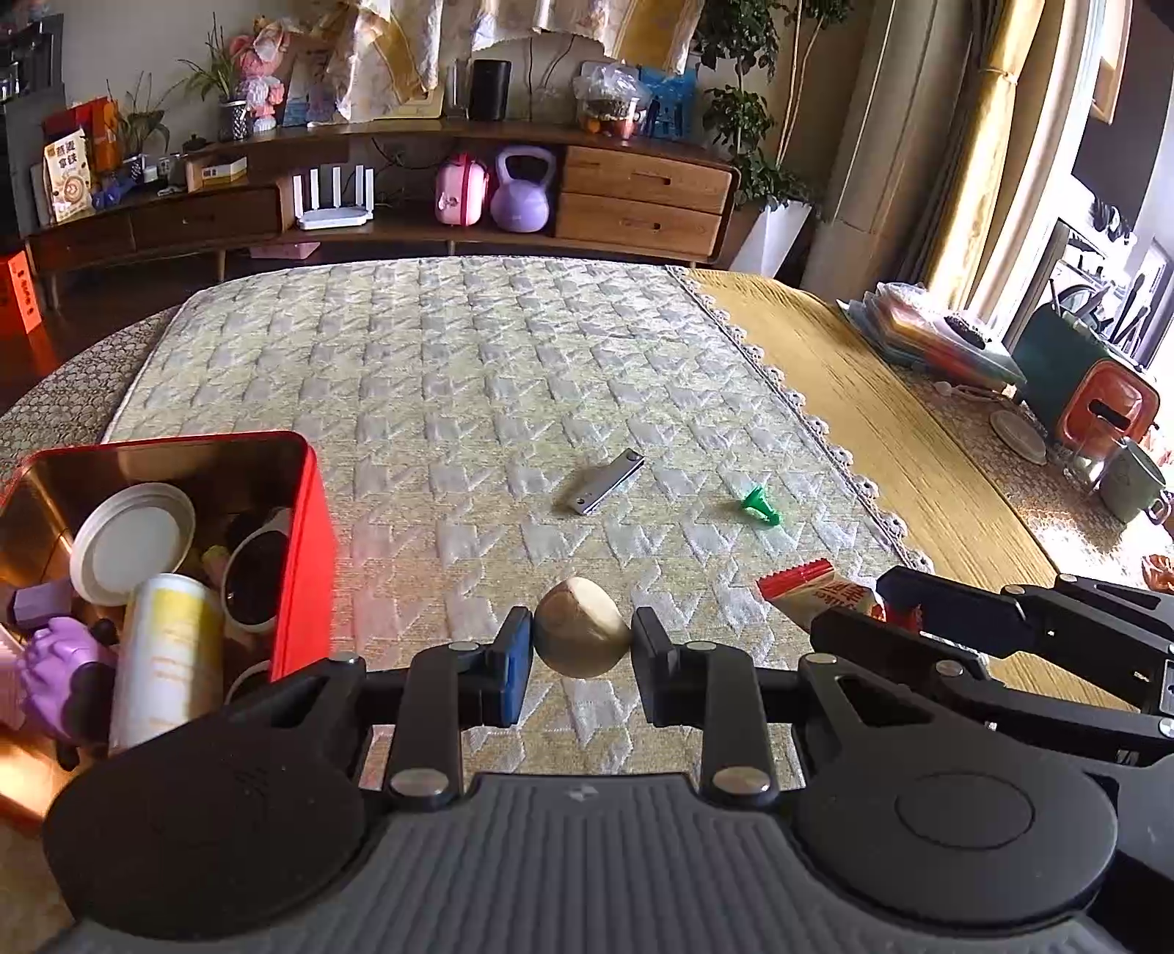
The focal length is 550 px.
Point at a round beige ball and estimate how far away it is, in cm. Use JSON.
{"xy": [580, 637], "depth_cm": 13.9}
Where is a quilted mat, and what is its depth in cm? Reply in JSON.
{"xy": [456, 382], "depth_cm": 36.6}
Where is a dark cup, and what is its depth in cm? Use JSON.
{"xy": [257, 579], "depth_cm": 19.4}
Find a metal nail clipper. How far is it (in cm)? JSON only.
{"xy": [608, 481], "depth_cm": 30.7}
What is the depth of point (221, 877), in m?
0.037
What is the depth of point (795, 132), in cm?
142.7
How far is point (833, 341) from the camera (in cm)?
52.3
